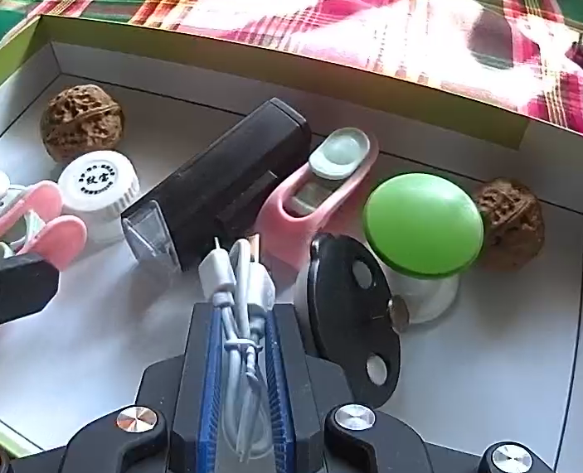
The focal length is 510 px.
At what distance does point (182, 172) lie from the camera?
0.480ft

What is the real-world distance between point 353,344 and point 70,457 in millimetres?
71

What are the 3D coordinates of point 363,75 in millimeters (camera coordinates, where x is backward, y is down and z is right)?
(-162, -53, 25)

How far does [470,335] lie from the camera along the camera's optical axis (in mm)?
147

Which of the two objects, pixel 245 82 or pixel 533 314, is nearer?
pixel 533 314

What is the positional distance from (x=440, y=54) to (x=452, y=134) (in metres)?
0.08

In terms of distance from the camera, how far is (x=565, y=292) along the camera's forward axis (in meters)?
0.15

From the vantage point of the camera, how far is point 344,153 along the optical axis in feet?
0.52

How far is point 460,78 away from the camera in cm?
21.4

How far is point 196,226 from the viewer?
0.461 feet

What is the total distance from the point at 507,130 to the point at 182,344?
0.12 meters

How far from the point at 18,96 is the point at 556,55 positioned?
0.26 meters

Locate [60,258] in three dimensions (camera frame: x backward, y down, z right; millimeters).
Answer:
(-137, 7, -66)

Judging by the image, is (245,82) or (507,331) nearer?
(507,331)

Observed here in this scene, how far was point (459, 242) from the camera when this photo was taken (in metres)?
0.13

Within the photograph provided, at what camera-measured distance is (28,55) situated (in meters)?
0.19

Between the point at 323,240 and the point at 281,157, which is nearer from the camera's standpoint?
the point at 323,240
